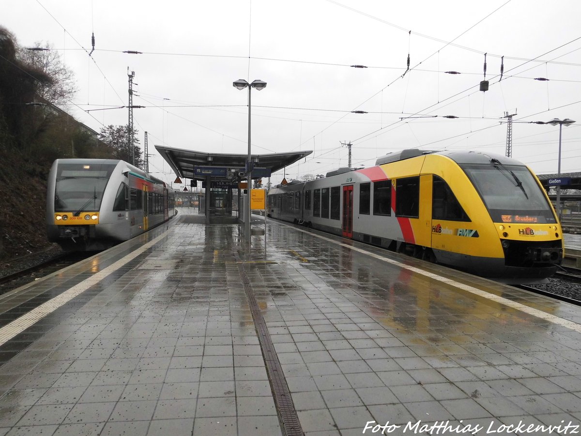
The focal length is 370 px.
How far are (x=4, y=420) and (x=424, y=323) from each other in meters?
4.45

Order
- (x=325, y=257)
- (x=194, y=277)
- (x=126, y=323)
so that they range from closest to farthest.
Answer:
(x=126, y=323)
(x=194, y=277)
(x=325, y=257)

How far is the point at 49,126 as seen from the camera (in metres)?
25.5

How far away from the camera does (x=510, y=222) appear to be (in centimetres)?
769

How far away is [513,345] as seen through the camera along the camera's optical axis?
425 centimetres

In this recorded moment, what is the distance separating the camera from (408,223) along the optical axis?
10.7 m

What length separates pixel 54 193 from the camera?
11.8 meters

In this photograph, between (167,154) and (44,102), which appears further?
(44,102)

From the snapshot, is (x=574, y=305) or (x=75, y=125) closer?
(x=574, y=305)

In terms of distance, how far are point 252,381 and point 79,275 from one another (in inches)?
232

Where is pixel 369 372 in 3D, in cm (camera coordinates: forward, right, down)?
(357, 75, 148)

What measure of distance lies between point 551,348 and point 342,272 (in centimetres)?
459

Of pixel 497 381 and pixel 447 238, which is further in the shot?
pixel 447 238

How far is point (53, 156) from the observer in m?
25.8

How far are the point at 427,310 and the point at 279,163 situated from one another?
1857 centimetres

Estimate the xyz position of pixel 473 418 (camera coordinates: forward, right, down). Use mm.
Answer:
(2865, 1401, 1534)

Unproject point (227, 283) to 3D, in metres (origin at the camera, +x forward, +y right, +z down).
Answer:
(7.18, -1.20, 1.26)

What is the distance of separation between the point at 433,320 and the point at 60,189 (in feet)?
38.5

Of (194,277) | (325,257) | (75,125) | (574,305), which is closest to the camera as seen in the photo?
(574,305)

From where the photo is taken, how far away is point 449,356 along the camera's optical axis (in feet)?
12.9

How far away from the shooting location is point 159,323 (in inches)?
191

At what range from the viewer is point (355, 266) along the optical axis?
359 inches

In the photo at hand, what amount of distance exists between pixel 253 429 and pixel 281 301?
3295 millimetres
